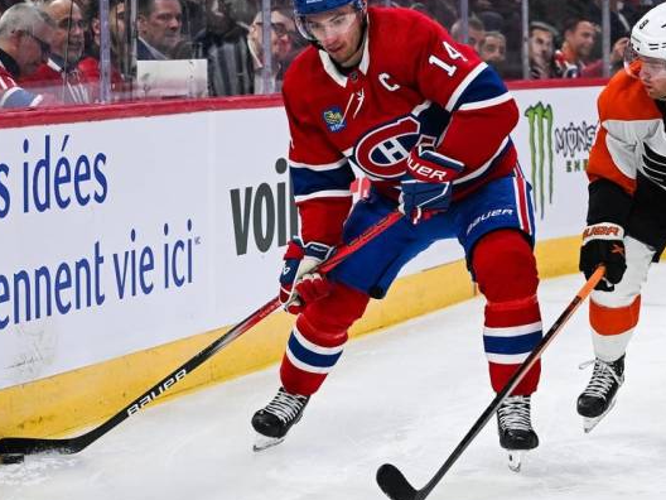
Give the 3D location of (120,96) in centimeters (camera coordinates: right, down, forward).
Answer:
(-71, -51, 985)

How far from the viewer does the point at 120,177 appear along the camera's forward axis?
9074 millimetres

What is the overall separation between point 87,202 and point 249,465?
1.32m

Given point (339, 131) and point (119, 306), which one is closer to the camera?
point (339, 131)

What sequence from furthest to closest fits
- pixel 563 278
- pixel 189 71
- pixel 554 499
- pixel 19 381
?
pixel 563 278, pixel 189 71, pixel 19 381, pixel 554 499

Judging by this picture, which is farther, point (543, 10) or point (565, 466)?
point (543, 10)

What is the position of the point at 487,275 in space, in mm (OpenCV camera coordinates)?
(376, 63, 7187)

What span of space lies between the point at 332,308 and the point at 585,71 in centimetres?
781

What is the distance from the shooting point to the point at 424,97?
24.4 ft

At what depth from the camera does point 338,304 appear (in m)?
7.74

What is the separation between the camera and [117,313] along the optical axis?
903cm

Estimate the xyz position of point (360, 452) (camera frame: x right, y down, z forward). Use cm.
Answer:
(7, 54, 793)

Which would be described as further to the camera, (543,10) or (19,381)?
(543,10)

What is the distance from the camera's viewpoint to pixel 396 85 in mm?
7344

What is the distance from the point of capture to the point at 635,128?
7.58 metres

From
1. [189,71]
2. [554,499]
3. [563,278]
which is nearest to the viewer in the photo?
[554,499]

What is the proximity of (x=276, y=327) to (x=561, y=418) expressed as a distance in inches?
90.9

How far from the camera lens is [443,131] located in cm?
752

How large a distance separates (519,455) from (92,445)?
1355 mm

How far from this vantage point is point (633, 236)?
7.81 meters

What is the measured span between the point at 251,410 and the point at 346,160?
1.51 meters

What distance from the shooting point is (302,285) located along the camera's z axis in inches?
300

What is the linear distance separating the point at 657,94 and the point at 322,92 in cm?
84
